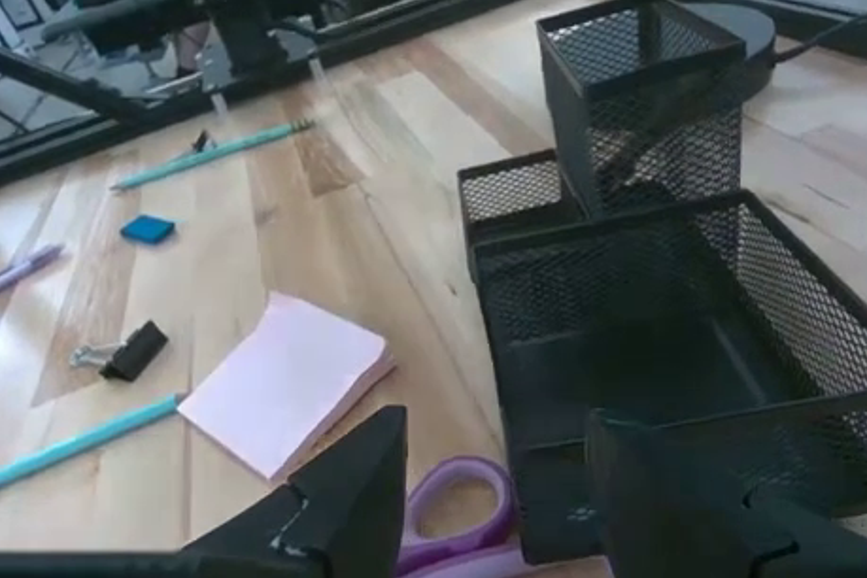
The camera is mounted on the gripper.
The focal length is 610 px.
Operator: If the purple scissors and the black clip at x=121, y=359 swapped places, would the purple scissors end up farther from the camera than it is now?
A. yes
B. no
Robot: A. yes
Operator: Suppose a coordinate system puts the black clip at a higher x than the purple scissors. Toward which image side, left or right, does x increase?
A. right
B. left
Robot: B. left
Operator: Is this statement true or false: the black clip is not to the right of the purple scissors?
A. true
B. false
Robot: A. true
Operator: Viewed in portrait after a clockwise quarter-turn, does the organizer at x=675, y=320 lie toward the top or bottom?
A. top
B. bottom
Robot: B. bottom
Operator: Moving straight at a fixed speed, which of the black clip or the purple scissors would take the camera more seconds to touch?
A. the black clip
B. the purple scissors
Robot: A. the black clip
